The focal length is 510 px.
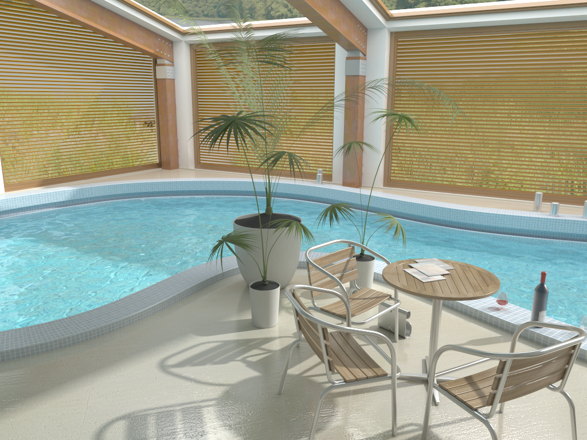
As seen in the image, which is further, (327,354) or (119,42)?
(119,42)

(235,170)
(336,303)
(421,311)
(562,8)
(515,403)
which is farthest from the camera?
(235,170)

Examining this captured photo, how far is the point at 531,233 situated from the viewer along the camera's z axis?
7709 mm

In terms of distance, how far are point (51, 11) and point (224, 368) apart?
8909mm

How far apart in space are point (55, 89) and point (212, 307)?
47.0ft

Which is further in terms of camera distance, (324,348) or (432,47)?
(432,47)

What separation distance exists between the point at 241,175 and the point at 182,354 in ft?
27.7

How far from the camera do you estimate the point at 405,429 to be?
2817 mm

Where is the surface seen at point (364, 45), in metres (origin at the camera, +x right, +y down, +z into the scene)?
(1.36, -3.33, 9.71)

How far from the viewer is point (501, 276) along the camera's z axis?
6001 mm

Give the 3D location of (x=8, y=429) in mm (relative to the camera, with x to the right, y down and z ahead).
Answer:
(-1570, 1157, 2799)

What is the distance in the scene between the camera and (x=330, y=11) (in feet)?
27.4

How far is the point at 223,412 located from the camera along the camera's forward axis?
2.96m

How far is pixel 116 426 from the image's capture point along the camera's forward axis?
112 inches

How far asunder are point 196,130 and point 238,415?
1049 cm

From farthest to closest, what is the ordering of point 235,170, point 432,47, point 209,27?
point 235,170 > point 209,27 > point 432,47

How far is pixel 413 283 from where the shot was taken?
9.87ft

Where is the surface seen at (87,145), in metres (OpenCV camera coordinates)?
(-6.78, -2.46, 16.71)

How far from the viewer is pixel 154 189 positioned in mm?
10464

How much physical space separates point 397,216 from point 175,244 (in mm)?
3921

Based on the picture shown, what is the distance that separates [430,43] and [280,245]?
22.1 ft

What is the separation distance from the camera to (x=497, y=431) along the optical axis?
2812mm

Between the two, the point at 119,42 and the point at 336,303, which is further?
the point at 119,42
